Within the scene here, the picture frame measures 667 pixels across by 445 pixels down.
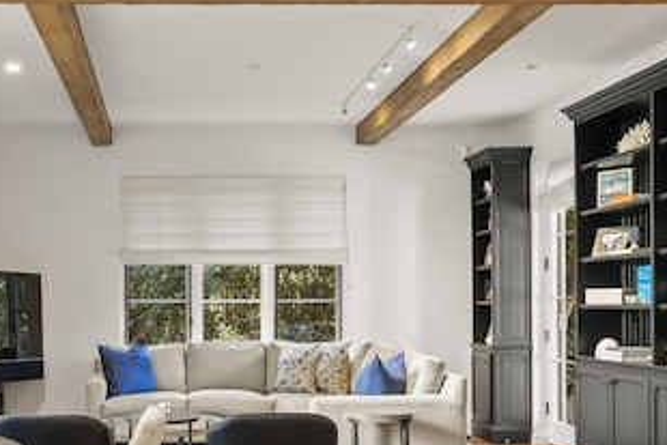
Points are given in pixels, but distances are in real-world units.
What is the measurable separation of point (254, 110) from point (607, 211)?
10.1 ft

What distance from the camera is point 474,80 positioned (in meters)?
7.63

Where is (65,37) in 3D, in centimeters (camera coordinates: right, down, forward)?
(-141, -98, 531)

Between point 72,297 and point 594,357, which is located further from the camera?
point 72,297

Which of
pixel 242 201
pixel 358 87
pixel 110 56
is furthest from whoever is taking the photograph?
pixel 242 201

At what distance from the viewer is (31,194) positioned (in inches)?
352

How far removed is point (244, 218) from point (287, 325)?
1064mm

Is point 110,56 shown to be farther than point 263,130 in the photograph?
No

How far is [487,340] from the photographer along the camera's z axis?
925 centimetres

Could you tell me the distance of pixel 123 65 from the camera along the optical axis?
6.76 m

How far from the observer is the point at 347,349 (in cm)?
824

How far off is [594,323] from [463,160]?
9.69 ft

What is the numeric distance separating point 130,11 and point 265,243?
158 inches

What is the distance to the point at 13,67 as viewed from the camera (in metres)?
6.65

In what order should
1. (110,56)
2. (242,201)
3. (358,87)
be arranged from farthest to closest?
1. (242,201)
2. (358,87)
3. (110,56)

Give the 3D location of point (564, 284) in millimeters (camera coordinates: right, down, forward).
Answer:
(1812, 508, 8375)

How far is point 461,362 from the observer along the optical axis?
31.1 ft

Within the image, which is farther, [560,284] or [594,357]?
[560,284]

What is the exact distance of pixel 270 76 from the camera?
7245 millimetres

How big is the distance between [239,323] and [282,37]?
369cm

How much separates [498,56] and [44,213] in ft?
14.1

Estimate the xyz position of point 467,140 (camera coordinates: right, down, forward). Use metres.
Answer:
(1.20, -0.73, 9.62)

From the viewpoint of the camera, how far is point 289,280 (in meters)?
9.36
